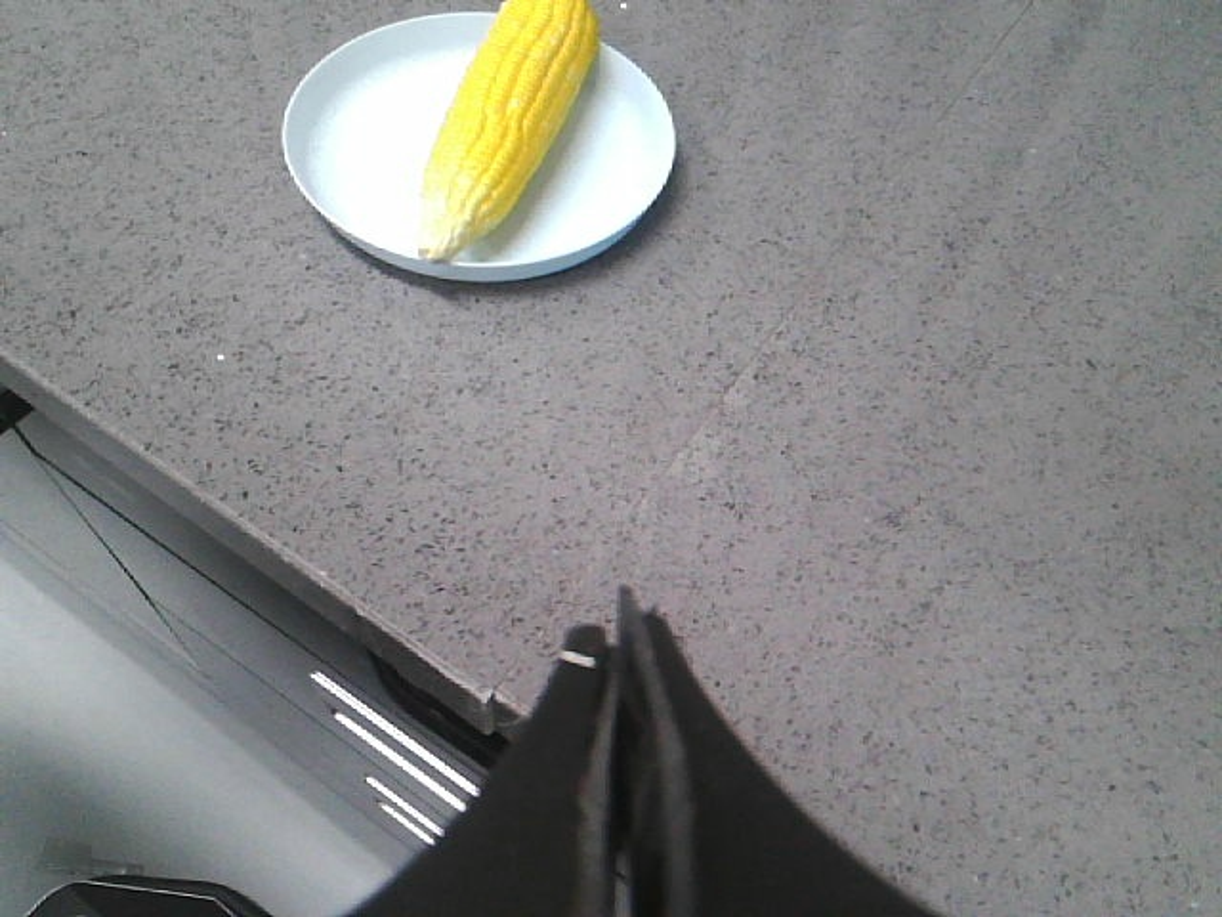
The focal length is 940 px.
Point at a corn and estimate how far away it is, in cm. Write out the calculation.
Location: (531, 62)
Edges: (453, 103), (547, 150)
Span in the image = √((547 - 453)² + (150 - 103)²) = 105 px
Actual span ≈ 4.6 cm
Depth = focal length · actual span / span in the image = 940 · 4.6 / 105 = 41.2 cm
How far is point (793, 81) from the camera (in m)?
0.524
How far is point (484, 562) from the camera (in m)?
0.344
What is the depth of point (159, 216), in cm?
42.8
